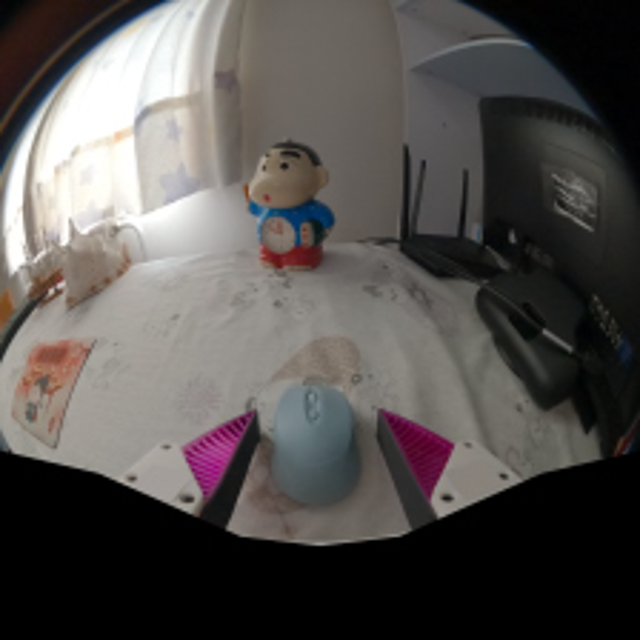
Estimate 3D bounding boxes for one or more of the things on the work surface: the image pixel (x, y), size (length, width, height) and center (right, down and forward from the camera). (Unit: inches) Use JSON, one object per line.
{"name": "light blue computer mouse", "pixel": [315, 455], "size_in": [3.4, 2.4, 1.3], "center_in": [-0.1, 3.6, 6.5]}

